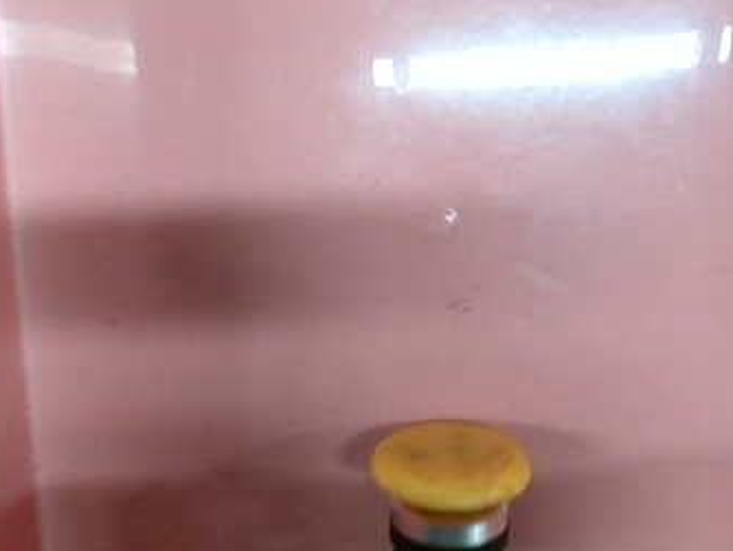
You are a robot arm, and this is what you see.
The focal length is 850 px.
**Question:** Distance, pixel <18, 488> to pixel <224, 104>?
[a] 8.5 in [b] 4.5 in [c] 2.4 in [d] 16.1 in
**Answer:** [b] 4.5 in

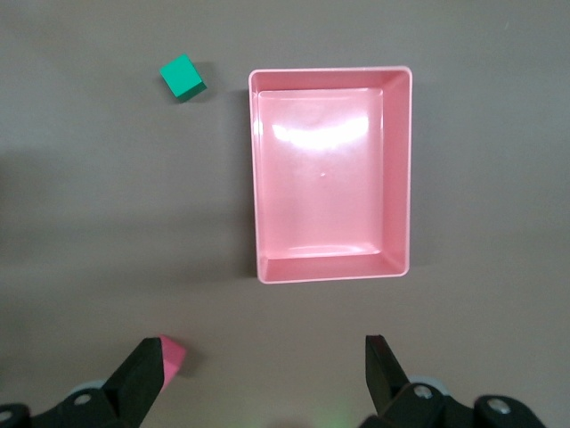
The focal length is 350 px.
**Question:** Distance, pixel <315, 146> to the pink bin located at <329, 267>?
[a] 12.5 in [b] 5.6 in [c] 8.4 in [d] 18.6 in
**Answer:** [c] 8.4 in

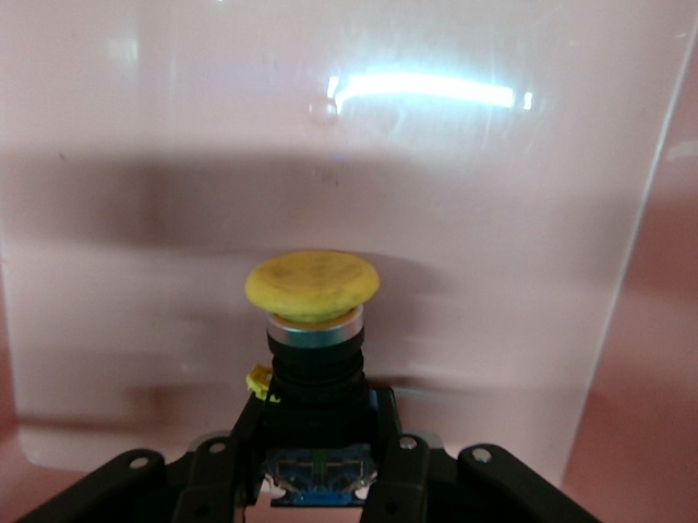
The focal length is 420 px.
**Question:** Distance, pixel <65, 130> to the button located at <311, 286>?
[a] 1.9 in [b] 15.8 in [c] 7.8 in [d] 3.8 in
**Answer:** [d] 3.8 in

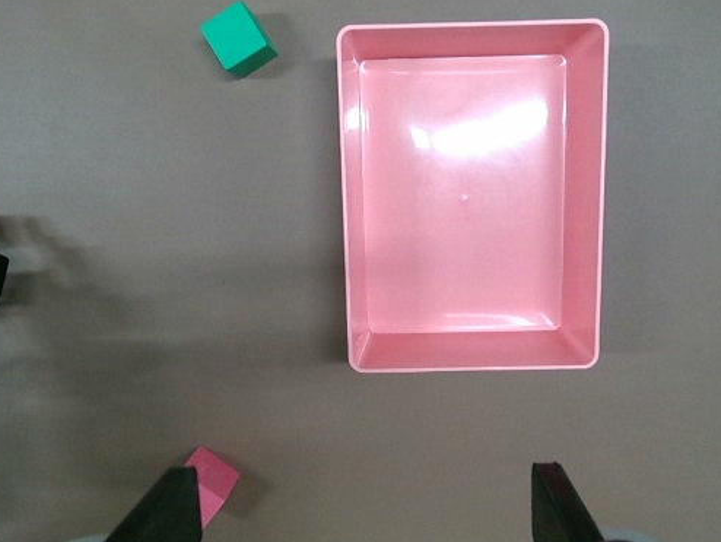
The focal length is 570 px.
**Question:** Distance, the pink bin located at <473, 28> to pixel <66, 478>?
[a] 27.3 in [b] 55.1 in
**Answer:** [a] 27.3 in

